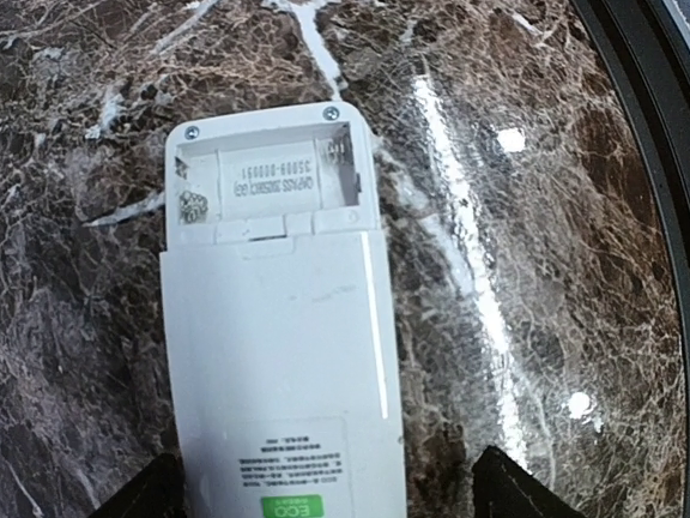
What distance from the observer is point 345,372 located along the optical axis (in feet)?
0.293

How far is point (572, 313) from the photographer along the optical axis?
0.108 meters

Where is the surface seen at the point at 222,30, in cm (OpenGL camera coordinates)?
(-3.9, 7.4, -11.5)

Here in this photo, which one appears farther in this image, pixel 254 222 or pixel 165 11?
pixel 165 11

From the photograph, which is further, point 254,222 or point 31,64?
point 31,64

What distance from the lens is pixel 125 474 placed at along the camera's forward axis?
102 mm

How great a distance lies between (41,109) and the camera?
113mm

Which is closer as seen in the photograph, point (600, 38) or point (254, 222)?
point (254, 222)

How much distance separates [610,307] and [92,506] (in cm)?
17.8

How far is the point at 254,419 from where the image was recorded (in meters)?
0.088

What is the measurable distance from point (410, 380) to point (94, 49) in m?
0.152

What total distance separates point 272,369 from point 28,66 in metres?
0.149

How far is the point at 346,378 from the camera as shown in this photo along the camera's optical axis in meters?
0.089

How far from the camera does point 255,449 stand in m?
0.087

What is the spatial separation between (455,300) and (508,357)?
0.023 meters

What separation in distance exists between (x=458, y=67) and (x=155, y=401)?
0.134m

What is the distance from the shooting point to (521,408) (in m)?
0.106

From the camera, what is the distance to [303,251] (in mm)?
92

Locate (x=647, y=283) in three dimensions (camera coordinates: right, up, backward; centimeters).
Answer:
(9.9, -0.8, -10.9)

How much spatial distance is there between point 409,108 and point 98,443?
13.9cm

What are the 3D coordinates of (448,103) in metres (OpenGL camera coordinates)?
(0.031, 0.046, -0.113)
